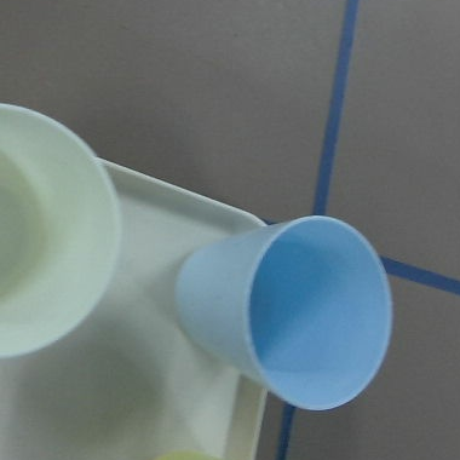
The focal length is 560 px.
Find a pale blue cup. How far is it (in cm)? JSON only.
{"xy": [287, 299], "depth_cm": 28.9}
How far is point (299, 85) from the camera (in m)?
0.341
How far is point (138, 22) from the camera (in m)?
0.292
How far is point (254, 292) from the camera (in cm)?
30.2
